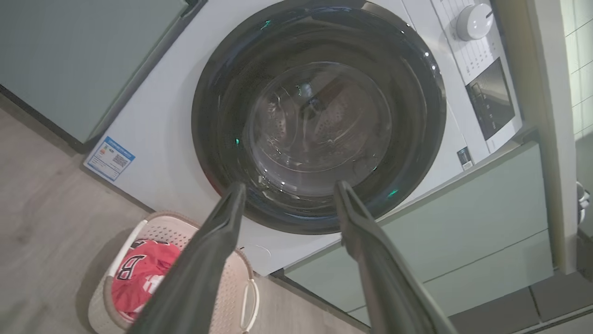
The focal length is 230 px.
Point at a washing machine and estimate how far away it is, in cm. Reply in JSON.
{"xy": [303, 94], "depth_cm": 44.7}
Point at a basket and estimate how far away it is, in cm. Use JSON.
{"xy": [165, 226], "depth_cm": 50.4}
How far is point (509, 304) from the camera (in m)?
0.952
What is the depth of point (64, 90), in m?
0.419
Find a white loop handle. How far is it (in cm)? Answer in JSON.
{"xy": [252, 282], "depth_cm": 54.5}
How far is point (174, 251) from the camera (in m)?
0.524
